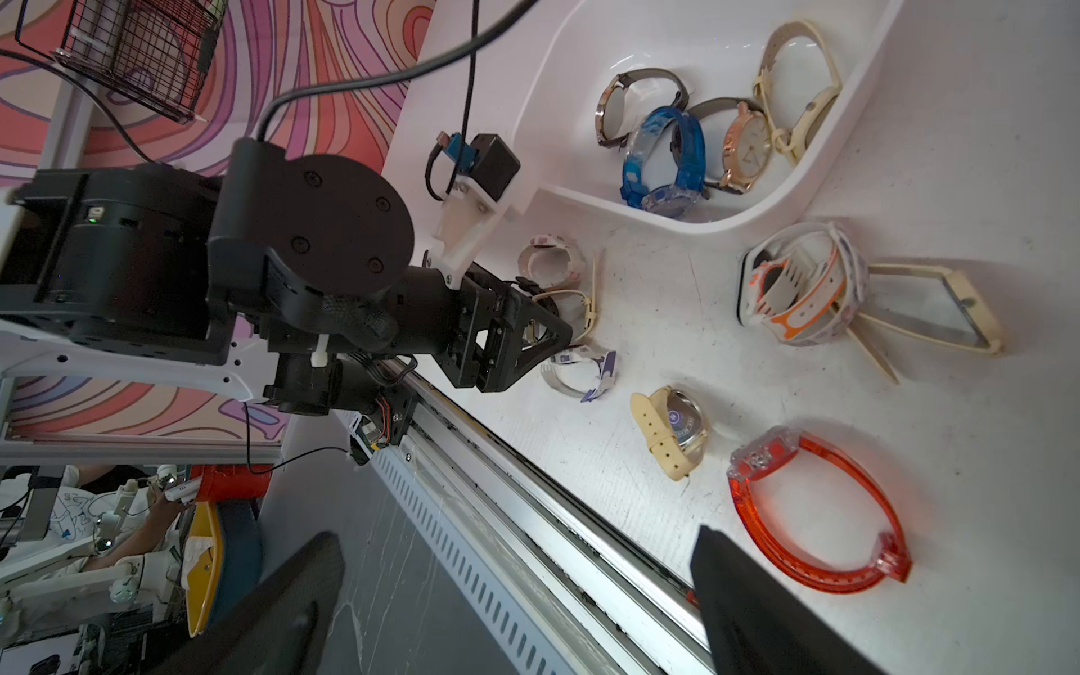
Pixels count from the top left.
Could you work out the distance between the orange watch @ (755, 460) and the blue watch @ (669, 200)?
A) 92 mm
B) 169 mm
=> B
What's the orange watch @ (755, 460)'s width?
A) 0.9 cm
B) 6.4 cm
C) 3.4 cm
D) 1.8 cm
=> B
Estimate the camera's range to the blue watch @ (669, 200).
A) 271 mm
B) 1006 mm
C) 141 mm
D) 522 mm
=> A
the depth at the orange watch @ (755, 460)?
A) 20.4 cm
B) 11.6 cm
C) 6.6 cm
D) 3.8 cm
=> A
